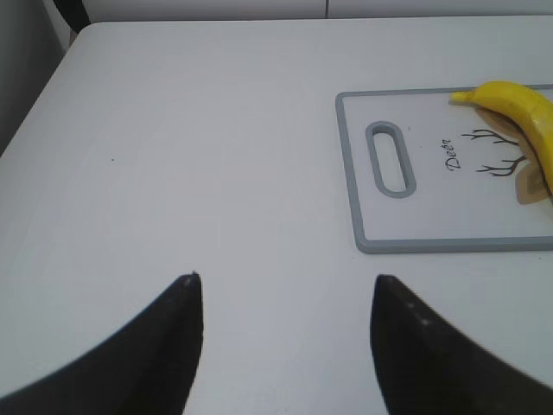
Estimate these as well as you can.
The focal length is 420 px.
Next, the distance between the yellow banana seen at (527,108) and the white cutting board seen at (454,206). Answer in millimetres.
143 millimeters
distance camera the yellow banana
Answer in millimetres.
450 millimeters
